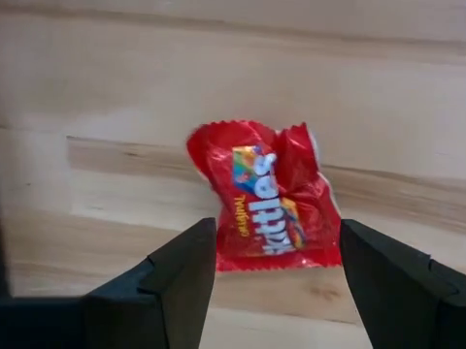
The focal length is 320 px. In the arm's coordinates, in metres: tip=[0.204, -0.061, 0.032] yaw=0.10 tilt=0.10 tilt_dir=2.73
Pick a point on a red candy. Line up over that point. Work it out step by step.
Red candy: pixel (279, 223)
Where the gripper would land: (279, 210)
Gap right in the image ≈ -0.001 m
Gap up in the image ≈ -0.006 m
Image right, in the arm's axes = (cos(yaw), sin(yaw)) = (cos(0.10), sin(0.10)) = (0.995, 0.100)
Image up, in the arm's axes = (-sin(yaw), cos(yaw)) = (-0.100, 0.995)
Move = gap right · image right + gap up · image up = -0.001 · (0.995, 0.100) + (-0.006) · (-0.100, 0.995) = (0.000, -0.006) m
New position = tip + move = (0.204, -0.061) + (0.000, -0.006) = (0.204, -0.067) m
Distance to move = √(0.000² + (-0.006)²) = 0.006 m
Already lined up (within 0.02 m)? 0.006 < 0.02, so yes
